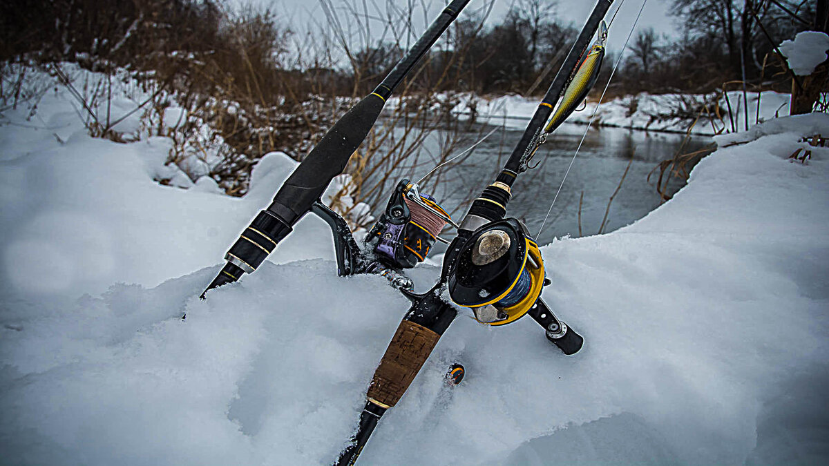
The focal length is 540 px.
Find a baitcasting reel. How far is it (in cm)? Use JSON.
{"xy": [506, 281], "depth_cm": 34.4}
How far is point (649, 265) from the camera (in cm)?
51.2
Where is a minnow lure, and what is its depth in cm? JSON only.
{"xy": [580, 81], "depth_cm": 49.6}
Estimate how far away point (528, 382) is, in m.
0.414
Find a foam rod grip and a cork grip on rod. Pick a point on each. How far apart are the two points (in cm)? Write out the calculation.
Foam rod grip: at (328, 159), depth ≈ 46.6 cm
Cork grip on rod: at (401, 362), depth ≈ 37.1 cm
Offset in the image plane ≈ 16.5 cm
Depth offset = 46.6 - 37.1 = 9.5 cm
Straight-line distance = √(offset in the image plane² + depth offset²) = √(16.5² + 9.5²) = 19.0 cm
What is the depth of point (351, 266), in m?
0.478
